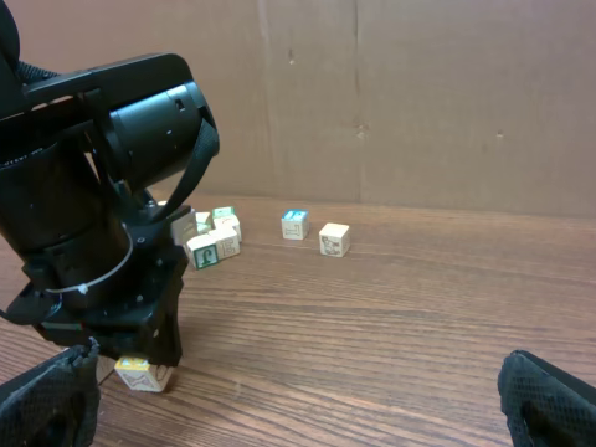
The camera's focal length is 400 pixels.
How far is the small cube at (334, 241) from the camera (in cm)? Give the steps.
True span ~ 4.0 cm
Opposite edges: (334, 224), (334, 256)
Span in pixels = 256 - 224 = 32 px
Distance = focal length * true span / span in pixels = 400 * 4.0 / 32 = 50.0 cm
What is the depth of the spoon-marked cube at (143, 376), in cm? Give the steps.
True span ~ 4.1 cm
Opposite edges: (116, 368), (167, 383)
Span in pixels = sqrt((167 - 116)**2 + (383 - 368)**2) = 53 px
Distance = focal length * true span / span in pixels = 400 * 4.1 / 53 = 30.9 cm
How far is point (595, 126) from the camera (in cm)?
49.5
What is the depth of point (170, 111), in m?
0.220
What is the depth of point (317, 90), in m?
0.600
